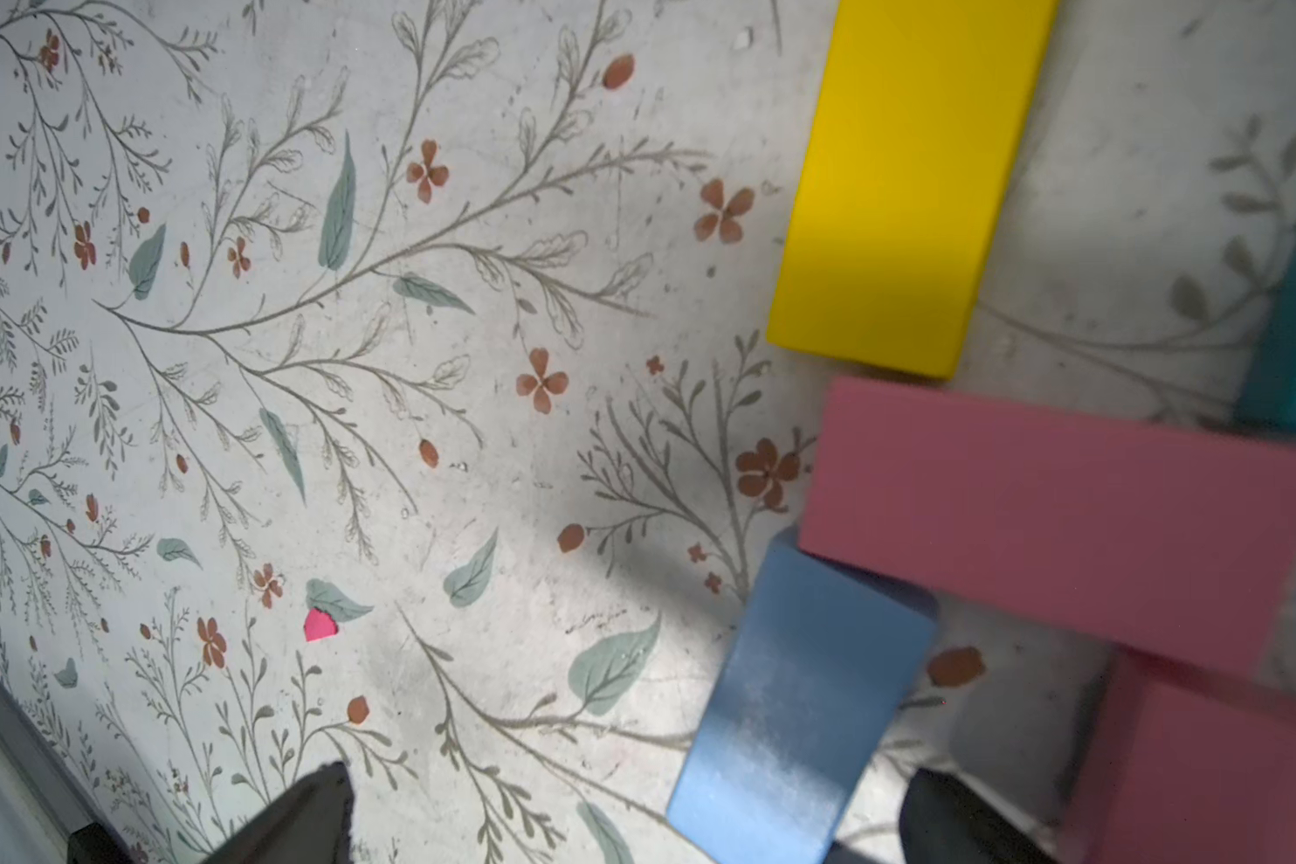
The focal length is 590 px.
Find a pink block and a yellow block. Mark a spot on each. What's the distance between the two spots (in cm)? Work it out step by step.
Pink block: at (1058, 508), depth ≈ 8.4 cm
Yellow block: at (910, 165), depth ≈ 8.9 cm
Difference in the image plane ≈ 5.2 cm
Depth difference = 8.9 - 8.4 = 0.5 cm
Total distance = sqrt(difference in the image plane^2 + depth difference^2) = sqrt(5.2^2 + 0.5^2) = 5.2 cm
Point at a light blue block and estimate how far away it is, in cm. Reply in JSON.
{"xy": [802, 729], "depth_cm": 10.5}
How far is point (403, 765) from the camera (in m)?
0.18
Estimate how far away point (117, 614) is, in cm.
25.7
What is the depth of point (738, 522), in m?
0.12
